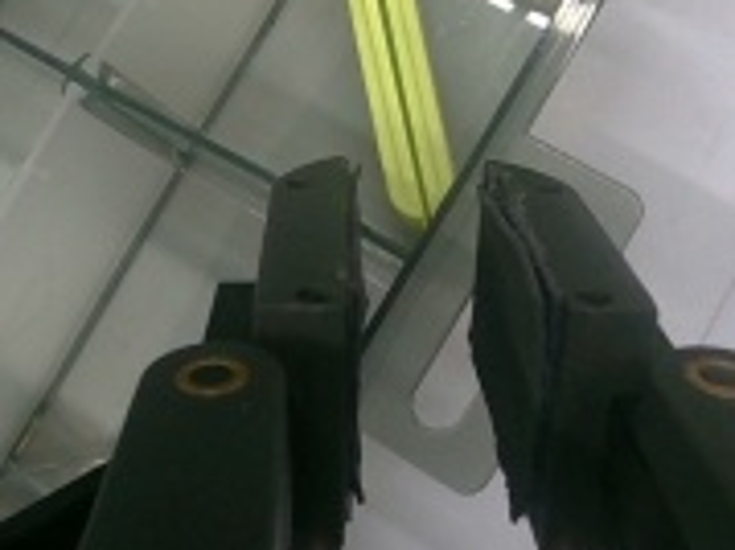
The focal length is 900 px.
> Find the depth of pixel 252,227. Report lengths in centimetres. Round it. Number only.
15
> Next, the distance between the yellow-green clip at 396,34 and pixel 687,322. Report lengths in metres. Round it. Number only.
0.06
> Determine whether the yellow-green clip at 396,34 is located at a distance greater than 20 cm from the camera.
no
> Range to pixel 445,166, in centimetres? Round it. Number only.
14
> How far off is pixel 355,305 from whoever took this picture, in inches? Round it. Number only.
3
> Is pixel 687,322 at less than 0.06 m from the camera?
no
